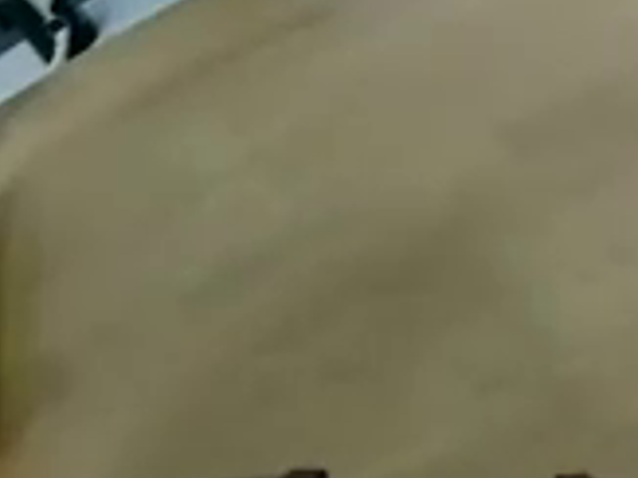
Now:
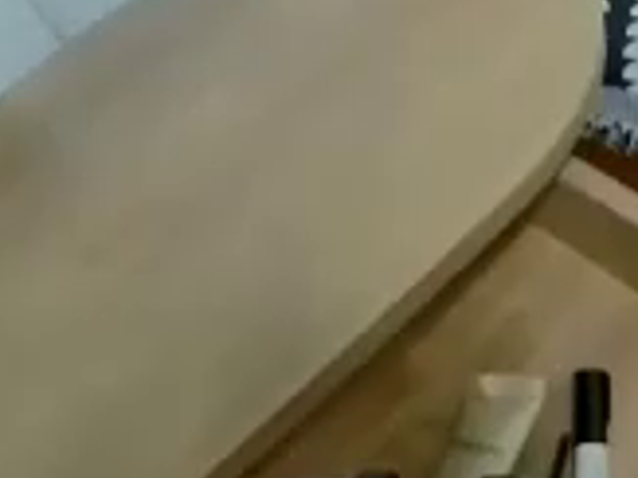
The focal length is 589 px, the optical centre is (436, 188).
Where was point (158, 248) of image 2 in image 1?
[631, 157]
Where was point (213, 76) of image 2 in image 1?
out of view
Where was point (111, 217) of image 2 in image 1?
[539, 100]
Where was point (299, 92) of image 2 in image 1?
out of view
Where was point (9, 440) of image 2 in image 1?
[398, 366]
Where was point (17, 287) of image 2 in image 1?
[393, 157]
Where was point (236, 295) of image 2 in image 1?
out of view
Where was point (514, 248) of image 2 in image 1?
out of view
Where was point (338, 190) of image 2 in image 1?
out of view
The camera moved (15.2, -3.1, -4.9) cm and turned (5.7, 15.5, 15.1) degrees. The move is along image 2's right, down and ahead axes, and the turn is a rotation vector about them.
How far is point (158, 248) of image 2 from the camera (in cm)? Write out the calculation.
Match in image 1: (631, 157)
Lens distortion: too large to triangulate
Estimated depth ≈ 28.2 cm
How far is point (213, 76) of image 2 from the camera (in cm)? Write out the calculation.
Match in image 1: out of view, so can't triangulate
Estimated depth ≈ 38.4 cm
